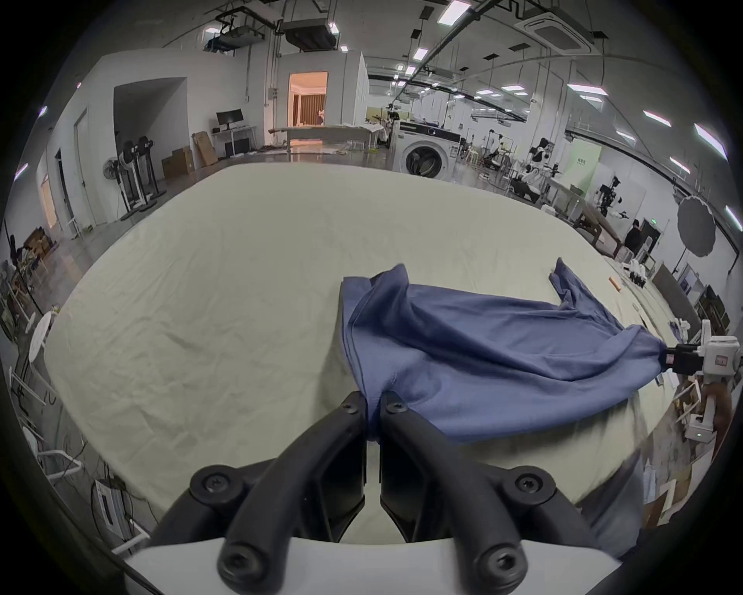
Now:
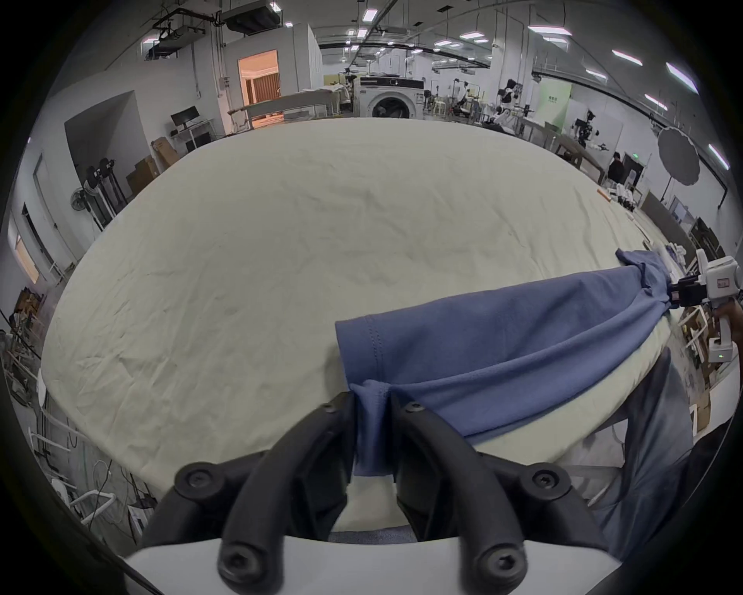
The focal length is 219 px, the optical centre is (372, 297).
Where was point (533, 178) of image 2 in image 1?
[544, 276]
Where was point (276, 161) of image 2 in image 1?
[300, 223]
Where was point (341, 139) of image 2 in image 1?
[368, 204]
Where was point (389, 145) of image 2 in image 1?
[411, 224]
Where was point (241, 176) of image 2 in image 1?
[264, 234]
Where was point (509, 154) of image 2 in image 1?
[528, 239]
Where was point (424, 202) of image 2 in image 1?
hidden
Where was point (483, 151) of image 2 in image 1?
[503, 237]
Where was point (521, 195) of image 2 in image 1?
hidden
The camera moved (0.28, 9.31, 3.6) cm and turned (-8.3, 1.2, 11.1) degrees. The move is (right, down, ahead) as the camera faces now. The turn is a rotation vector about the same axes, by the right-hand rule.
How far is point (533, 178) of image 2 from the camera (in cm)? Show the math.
Match in image 1: (544, 276)
Lens distortion: too large to triangulate
Depth ≈ 38.3 cm
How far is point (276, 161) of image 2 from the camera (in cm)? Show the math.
Match in image 1: (300, 223)
Lens distortion: too large to triangulate
Depth ≈ 36.3 cm
